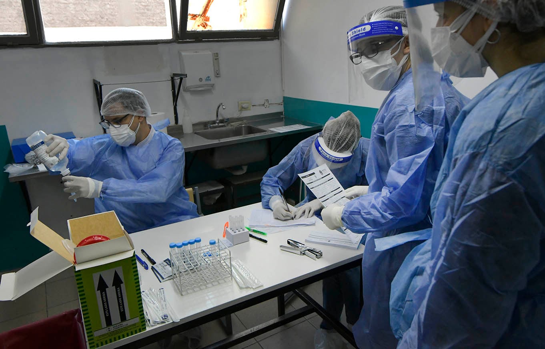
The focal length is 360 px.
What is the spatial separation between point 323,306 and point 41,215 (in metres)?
2.29

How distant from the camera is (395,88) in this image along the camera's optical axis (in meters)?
1.29

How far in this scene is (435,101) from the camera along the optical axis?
110cm

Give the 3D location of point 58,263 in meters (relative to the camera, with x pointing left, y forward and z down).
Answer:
(0.57, 0.97, 0.24)

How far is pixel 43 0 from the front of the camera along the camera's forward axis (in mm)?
2742

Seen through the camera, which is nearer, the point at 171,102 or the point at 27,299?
the point at 27,299

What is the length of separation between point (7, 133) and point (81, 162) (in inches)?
46.3

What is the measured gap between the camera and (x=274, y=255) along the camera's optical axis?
57.3 inches

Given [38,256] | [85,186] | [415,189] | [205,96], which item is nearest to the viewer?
[415,189]

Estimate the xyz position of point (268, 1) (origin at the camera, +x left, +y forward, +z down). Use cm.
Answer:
(4, 359, -172)

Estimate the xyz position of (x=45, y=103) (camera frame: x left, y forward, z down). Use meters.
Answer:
(1.78, 2.85, -0.56)

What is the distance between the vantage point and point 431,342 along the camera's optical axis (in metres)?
0.75

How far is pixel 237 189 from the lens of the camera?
370 centimetres

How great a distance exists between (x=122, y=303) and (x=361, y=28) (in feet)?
3.80

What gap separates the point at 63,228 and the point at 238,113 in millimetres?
1903

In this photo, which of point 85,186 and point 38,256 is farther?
point 38,256

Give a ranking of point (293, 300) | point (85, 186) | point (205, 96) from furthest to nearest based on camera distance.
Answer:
1. point (205, 96)
2. point (293, 300)
3. point (85, 186)

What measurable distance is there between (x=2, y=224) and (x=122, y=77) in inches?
57.7

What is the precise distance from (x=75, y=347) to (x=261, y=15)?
329cm

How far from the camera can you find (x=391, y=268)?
122 centimetres

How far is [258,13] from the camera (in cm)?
362

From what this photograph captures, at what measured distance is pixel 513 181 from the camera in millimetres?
604
